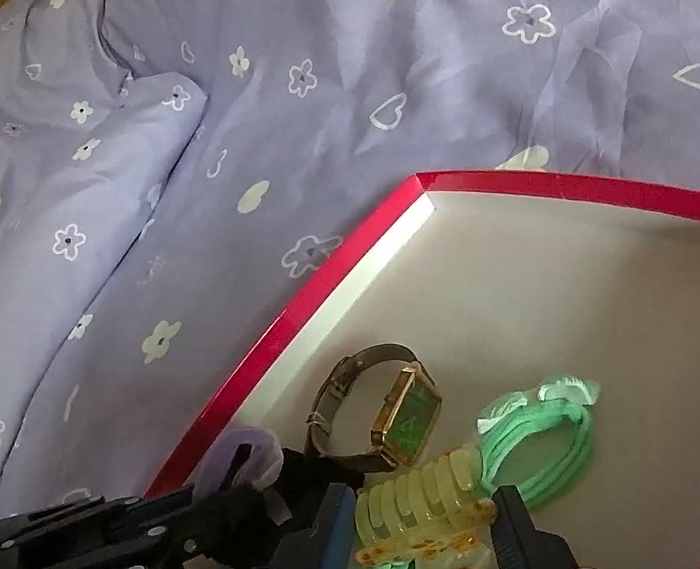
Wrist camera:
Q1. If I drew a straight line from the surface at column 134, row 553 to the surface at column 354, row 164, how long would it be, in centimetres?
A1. Approximately 30.6 cm.

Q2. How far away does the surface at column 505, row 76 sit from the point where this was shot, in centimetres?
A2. Approximately 29.9 cm.

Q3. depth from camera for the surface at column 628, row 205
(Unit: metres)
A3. Approximately 0.172 m.

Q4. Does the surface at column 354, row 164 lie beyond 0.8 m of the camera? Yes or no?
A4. No.

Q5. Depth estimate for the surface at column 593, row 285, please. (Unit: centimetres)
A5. Approximately 16.6 cm.

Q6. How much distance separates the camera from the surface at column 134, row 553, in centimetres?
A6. Approximately 10.5 cm.

